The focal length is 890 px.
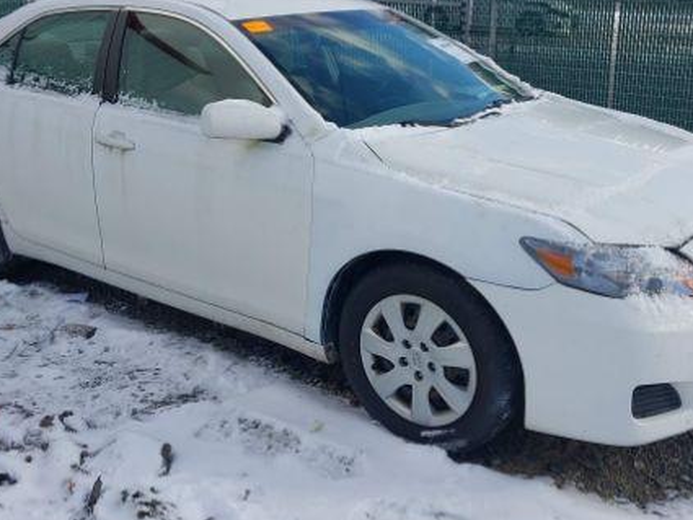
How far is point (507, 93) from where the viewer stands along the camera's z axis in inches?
170

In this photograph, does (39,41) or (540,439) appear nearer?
(540,439)

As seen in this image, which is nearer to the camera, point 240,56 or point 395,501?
point 395,501

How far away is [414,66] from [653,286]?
67.6 inches

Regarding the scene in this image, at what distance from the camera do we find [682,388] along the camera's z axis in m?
2.97

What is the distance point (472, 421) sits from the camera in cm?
317

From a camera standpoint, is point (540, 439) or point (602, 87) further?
point (602, 87)

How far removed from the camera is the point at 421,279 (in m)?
3.15

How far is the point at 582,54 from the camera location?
26.9 ft

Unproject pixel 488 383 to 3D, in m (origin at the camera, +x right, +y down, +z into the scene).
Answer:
(0.49, 0.43, 3.09)

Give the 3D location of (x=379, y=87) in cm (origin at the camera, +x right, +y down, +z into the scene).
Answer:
(14, -75, 386)

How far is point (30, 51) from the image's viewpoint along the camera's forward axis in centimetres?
460

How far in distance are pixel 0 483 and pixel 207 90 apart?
5.76ft

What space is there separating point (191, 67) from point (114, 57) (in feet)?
1.61

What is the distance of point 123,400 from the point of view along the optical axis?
3732 mm

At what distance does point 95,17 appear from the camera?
4334 mm

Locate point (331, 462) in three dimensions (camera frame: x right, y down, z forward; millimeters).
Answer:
(-53, 735, 3285)

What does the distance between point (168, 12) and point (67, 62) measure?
0.69m

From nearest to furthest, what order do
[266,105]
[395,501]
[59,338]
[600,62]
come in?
1. [395,501]
2. [266,105]
3. [59,338]
4. [600,62]

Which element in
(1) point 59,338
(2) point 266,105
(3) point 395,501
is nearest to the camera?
(3) point 395,501

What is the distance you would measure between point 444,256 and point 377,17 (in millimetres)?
1817

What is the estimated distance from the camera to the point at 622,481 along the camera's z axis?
3.20 metres

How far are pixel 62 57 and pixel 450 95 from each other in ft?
6.43
